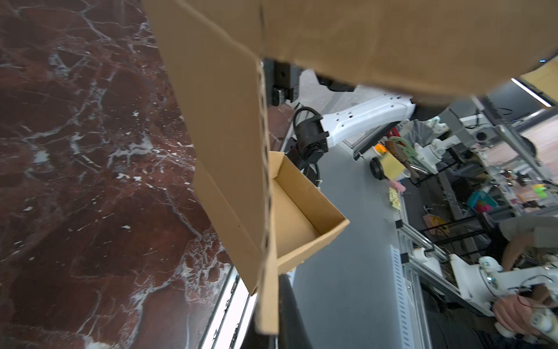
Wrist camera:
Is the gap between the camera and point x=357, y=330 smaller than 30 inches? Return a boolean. true
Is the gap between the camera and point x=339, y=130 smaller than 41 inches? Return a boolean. true
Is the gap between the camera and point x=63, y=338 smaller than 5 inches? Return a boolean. false
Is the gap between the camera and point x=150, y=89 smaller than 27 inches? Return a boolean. true
